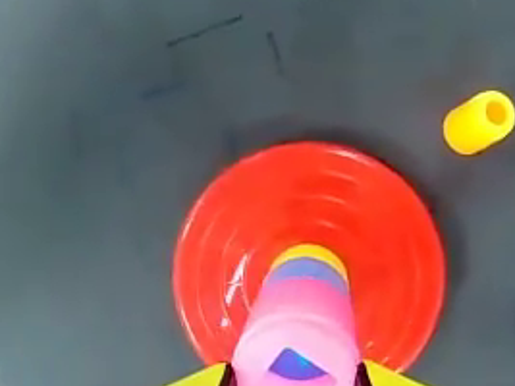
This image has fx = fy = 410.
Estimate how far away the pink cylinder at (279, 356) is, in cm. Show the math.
Actual size ≈ 3.6 cm
Opposite edges: (234, 354), (359, 361)
Size in pixels = √((359 - 234)² + (361 - 354)²) = 125 px
Distance from the camera = focal length · actual size / size in pixels = 410 · 3.6 / 125 = 11.8 cm
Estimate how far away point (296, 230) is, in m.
0.237
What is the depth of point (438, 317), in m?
0.257
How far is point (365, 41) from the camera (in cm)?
25.2
